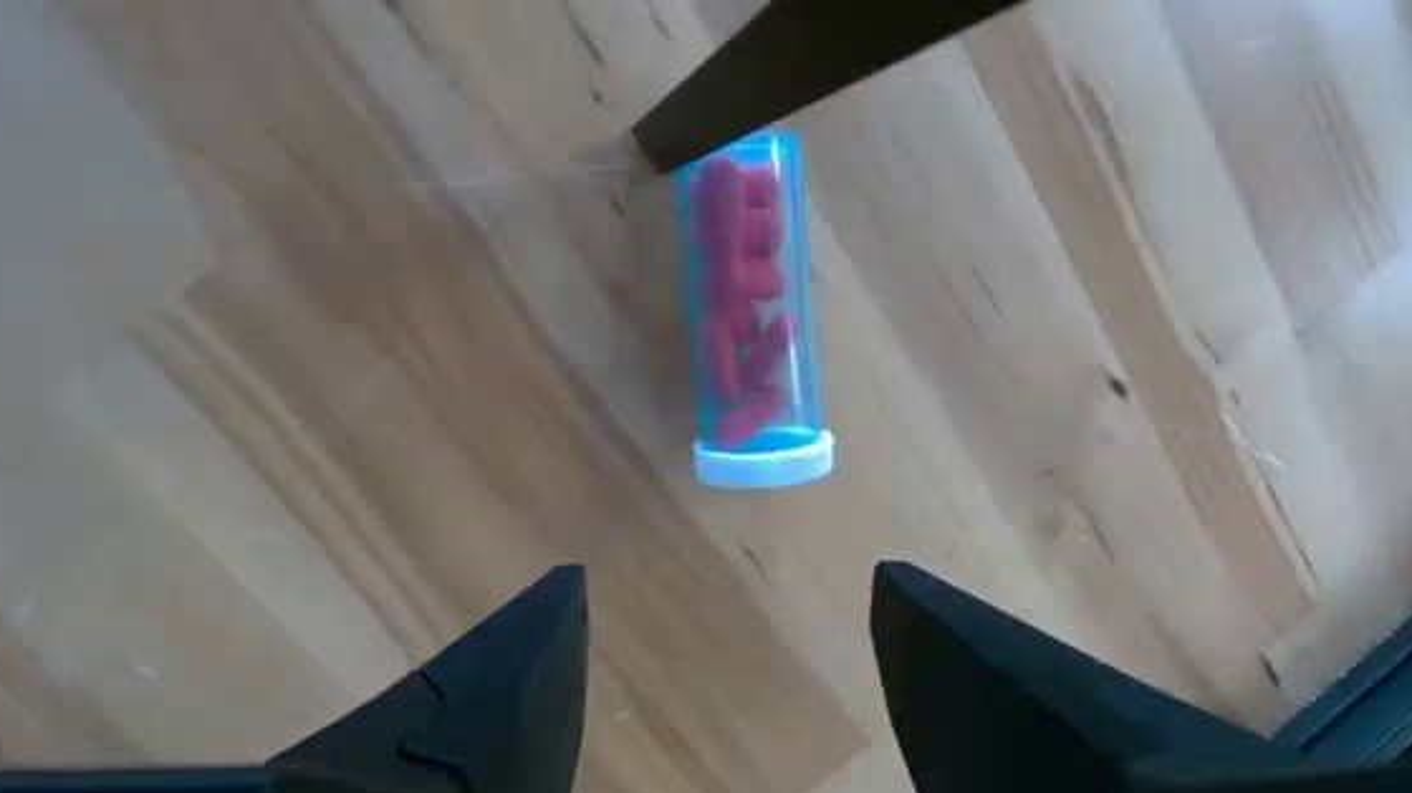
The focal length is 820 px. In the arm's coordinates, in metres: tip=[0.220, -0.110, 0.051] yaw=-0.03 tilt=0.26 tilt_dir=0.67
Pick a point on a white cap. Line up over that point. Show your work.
White cap: at (781, 468)
Where the gripper would land: (657, 493)
Gap right in the image ≈ 0.022 m
Gap up in the image ≈ 0.007 m
Image right, in the arm's axes = (cos(yaw), sin(yaw)) = (cos(-0.03), sin(-0.03)) = (1.000, -0.030)
Image up, in the arm's axes = (-sin(yaw), cos(yaw)) = (0.030, 1.000)
Move = gap right · image right + gap up · image up = 0.022 · (1.000, -0.030) + 0.007 · (0.030, 1.000) = (0.022, 0.006) m
Goal = tip + move = (0.220, -0.110) + (0.022, 0.006) = (0.242, -0.104) m
Distance to move = √(0.022² + 0.006²) = 0.023 m
Lined up before the move (within 0.02 m)? 0.023 ≥ 0.02, so no
